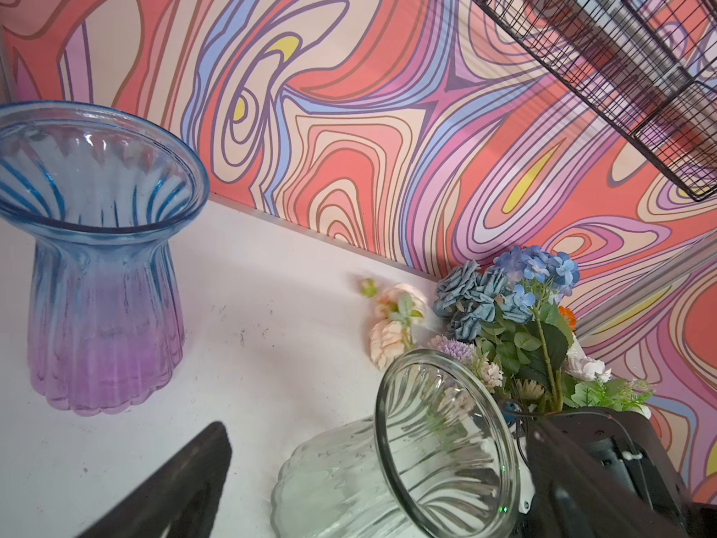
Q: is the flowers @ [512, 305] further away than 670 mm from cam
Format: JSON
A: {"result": false}
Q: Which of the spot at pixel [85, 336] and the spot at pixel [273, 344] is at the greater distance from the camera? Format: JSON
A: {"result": "spot at pixel [273, 344]"}
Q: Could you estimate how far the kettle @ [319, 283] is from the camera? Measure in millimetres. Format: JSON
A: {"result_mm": null}
